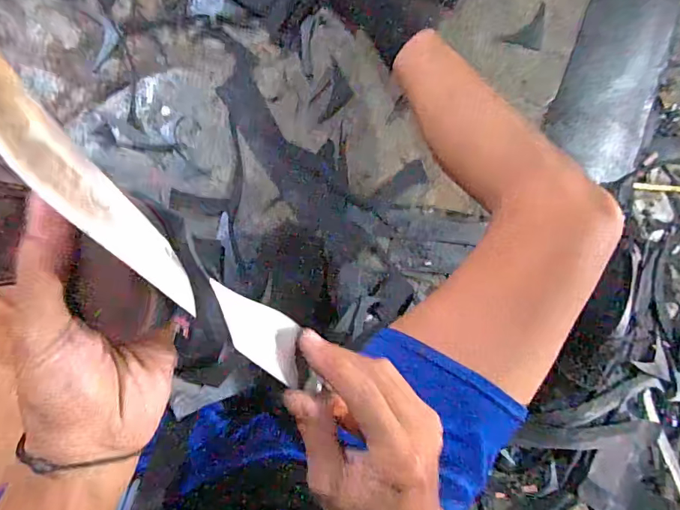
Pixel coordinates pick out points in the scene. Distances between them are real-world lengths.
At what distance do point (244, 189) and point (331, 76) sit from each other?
19.1cm

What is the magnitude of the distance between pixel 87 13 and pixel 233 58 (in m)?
0.188

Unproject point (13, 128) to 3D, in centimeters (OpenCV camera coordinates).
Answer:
(-10.1, -3.9, 13.9)

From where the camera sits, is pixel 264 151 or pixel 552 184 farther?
pixel 264 151

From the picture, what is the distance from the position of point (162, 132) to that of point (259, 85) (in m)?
0.136

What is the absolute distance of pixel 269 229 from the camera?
0.576 m

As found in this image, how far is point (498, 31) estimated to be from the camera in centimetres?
64.6

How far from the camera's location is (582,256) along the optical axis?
0.426 m

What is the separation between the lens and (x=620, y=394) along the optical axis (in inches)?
25.53

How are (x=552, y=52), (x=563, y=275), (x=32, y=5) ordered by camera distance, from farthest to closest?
1. (x=552, y=52)
2. (x=32, y=5)
3. (x=563, y=275)

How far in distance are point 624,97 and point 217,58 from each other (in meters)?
0.558

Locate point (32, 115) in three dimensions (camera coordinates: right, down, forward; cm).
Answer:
(-10.0, -4.5, 14.6)

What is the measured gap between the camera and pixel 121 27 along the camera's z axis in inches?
22.47

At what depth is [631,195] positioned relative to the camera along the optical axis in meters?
0.681

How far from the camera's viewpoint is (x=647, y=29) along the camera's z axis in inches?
26.24

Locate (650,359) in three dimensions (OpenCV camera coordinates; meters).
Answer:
(0.434, 0.146, 0.665)

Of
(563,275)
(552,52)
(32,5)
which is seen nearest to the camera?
(563,275)

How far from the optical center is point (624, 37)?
0.661 metres

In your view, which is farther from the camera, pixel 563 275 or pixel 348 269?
pixel 348 269

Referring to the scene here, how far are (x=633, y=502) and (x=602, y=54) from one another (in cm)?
63.4

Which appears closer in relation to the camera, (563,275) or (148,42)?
(563,275)

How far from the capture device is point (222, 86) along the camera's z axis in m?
0.583

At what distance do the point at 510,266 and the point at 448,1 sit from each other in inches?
15.69
